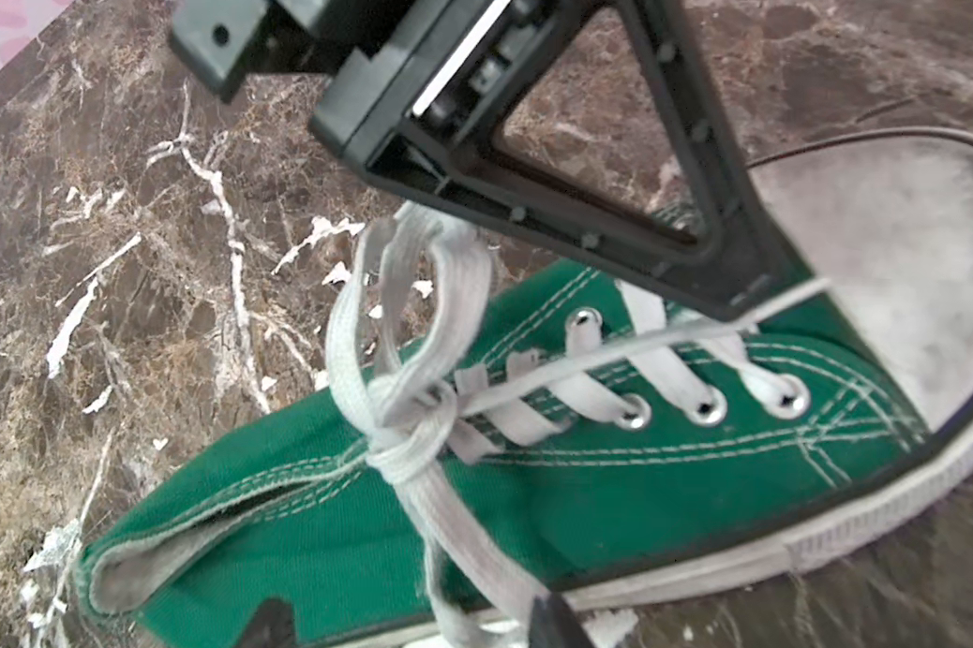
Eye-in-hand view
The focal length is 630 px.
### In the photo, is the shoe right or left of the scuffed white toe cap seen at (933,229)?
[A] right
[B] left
B

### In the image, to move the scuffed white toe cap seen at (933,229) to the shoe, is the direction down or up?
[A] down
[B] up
A

